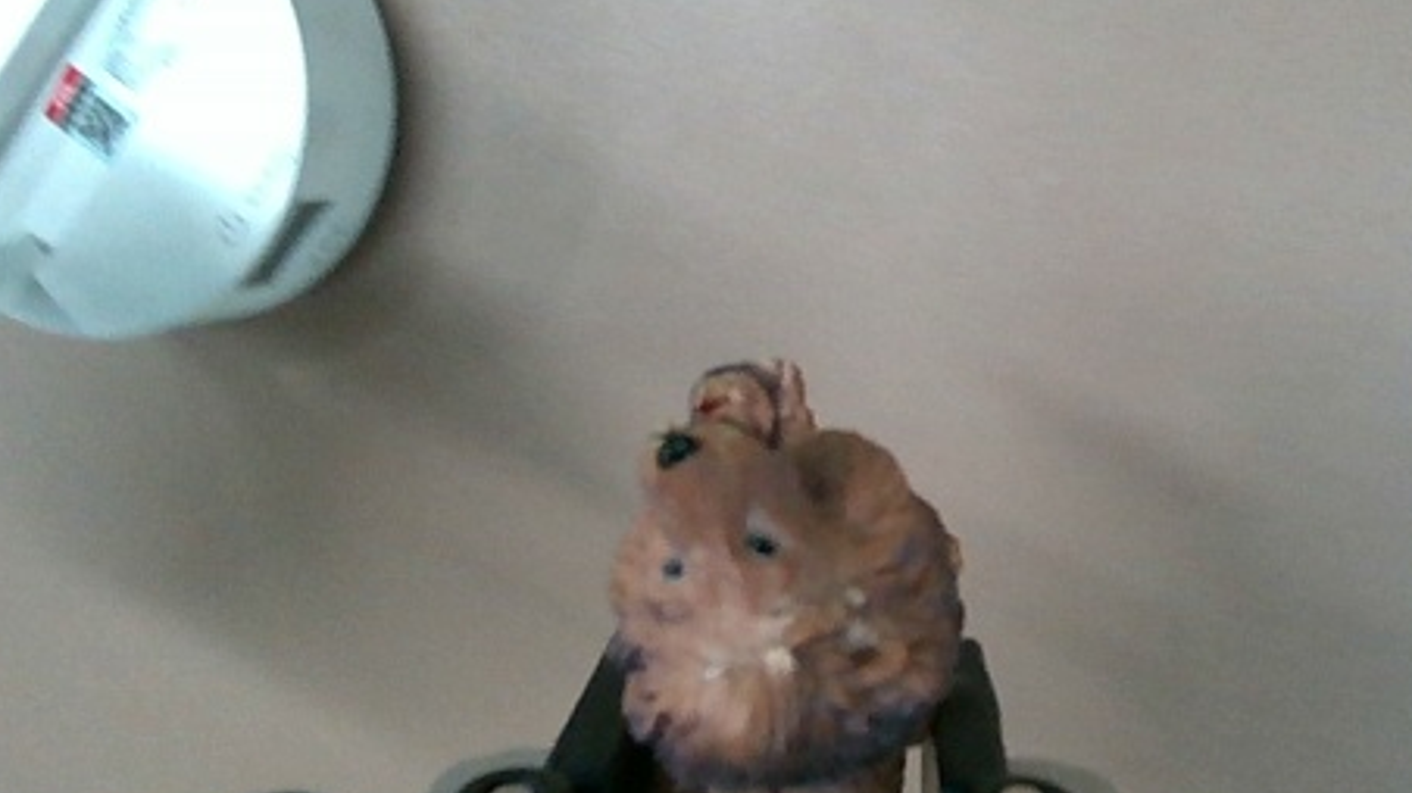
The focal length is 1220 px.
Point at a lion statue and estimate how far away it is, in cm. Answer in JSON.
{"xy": [779, 613], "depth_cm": 11.1}
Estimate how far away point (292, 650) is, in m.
0.33
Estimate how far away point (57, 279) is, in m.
0.28
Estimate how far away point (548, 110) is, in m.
0.30
